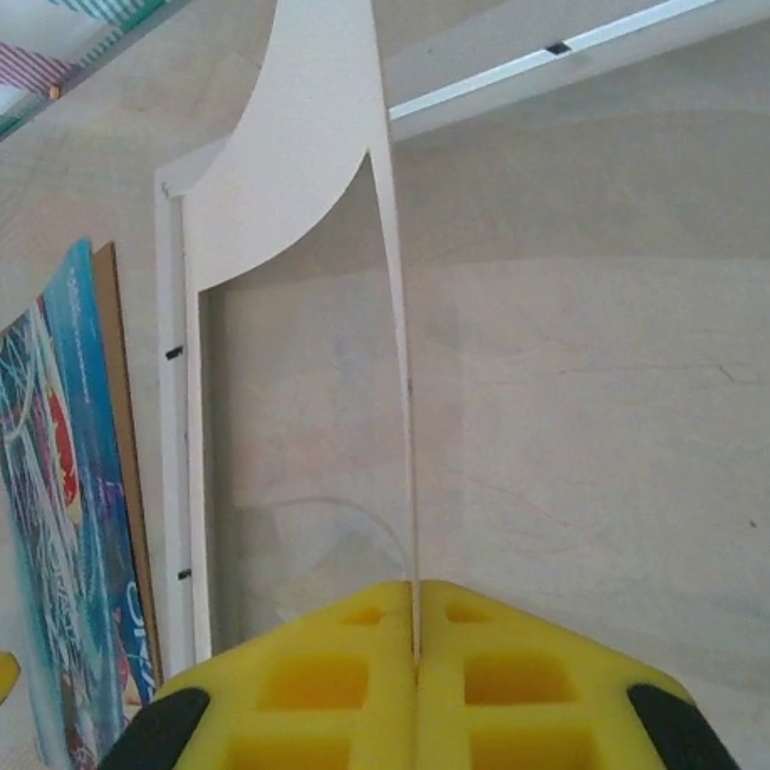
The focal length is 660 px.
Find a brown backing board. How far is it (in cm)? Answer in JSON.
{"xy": [109, 304], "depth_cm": 45.7}
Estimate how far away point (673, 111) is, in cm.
17.8
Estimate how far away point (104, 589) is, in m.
0.485
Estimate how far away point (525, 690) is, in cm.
7.3
